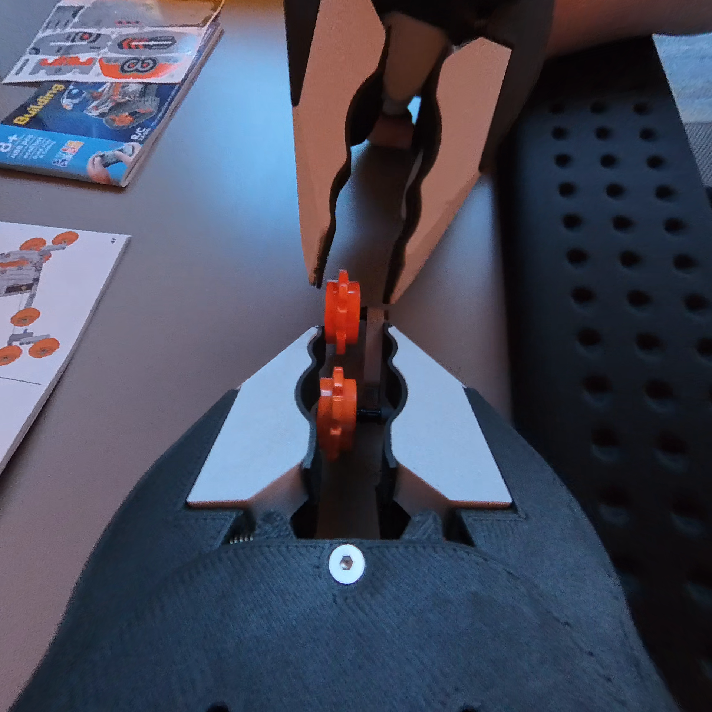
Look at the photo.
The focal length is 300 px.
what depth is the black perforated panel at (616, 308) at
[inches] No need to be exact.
5

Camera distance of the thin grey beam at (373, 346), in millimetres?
140

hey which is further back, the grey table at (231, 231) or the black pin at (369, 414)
grey table

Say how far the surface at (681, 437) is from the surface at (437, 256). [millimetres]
133

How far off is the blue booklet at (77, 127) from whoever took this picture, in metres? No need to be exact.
0.22

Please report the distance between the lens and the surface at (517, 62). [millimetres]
112

